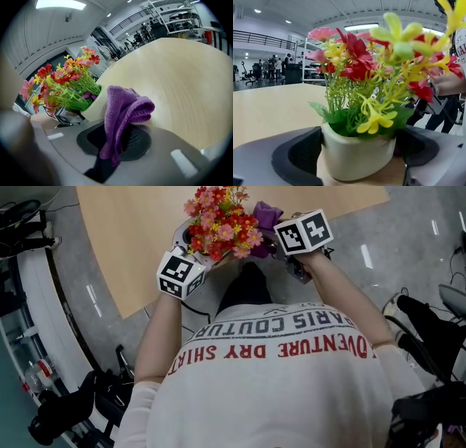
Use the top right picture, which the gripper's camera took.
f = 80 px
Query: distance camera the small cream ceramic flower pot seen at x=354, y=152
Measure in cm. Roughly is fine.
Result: It's about 8 cm away.
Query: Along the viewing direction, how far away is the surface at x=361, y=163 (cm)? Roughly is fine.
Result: 8 cm or so.
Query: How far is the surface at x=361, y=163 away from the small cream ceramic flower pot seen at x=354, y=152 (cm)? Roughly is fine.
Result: Around 2 cm, point to point.
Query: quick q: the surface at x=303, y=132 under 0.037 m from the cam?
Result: No.
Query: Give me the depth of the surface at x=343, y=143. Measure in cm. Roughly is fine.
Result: I'd say 8 cm.
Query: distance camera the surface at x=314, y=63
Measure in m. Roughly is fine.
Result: Maybe 2.76 m.
